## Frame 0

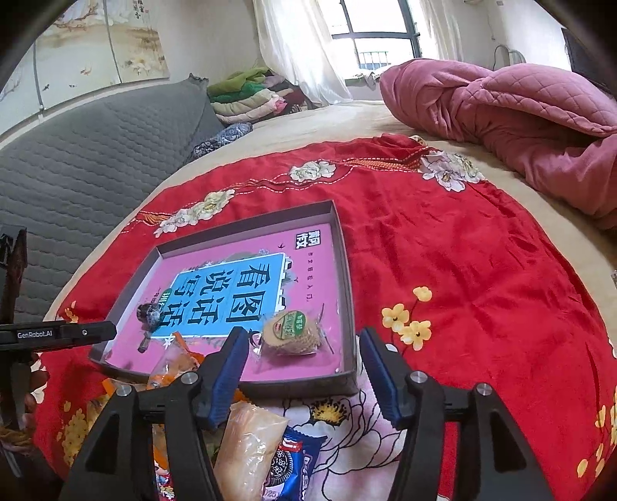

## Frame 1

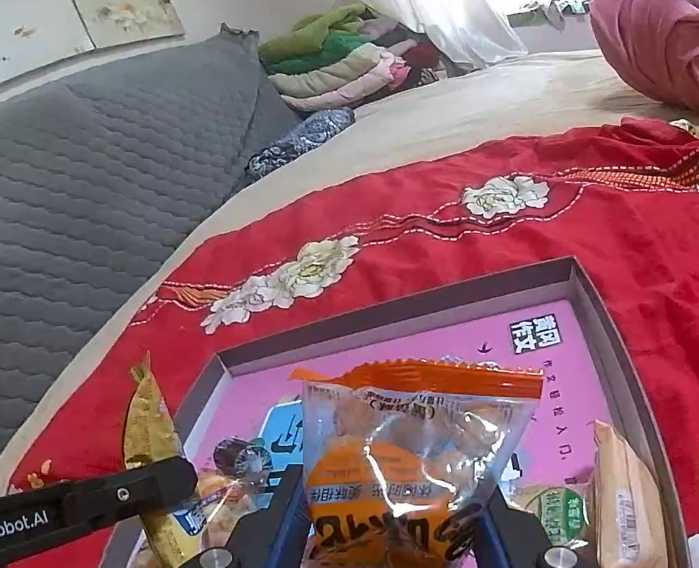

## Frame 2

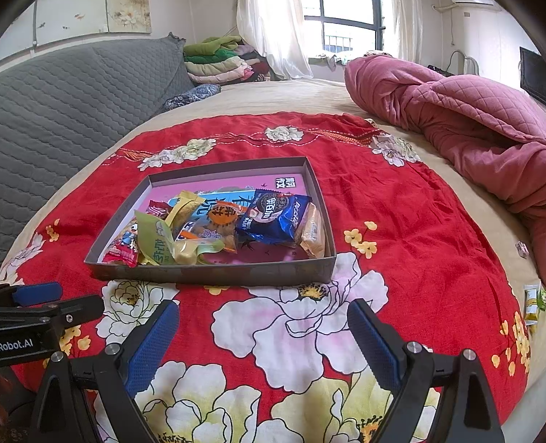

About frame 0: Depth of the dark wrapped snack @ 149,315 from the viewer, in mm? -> 224
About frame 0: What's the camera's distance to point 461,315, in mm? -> 169
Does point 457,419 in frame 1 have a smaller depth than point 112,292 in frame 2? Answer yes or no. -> yes
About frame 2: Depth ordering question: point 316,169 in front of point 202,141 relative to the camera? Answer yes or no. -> yes
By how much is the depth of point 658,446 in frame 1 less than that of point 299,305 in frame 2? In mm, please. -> 67
